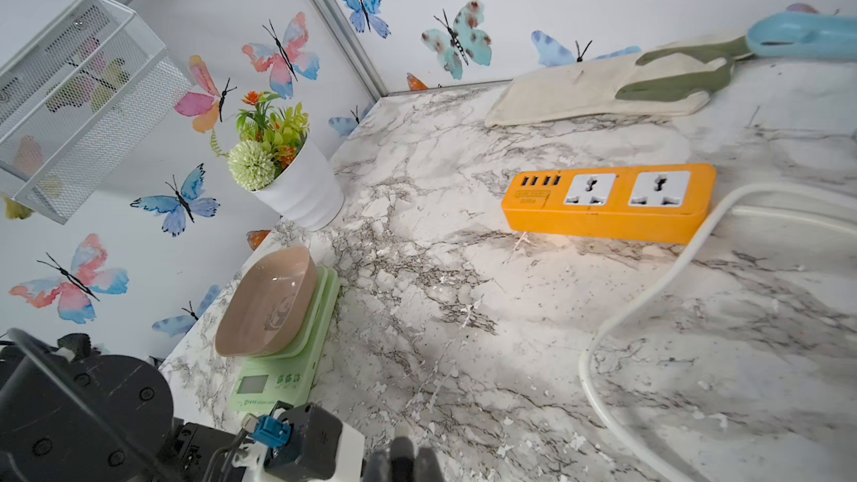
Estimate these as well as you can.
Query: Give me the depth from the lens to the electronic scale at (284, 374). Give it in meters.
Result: About 0.410 meters.
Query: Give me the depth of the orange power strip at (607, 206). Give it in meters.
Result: About 0.282 meters.
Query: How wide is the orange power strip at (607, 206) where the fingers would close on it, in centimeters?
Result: About 5.8 centimeters.
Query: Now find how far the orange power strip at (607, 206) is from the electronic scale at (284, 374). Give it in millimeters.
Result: About 368 millimeters.
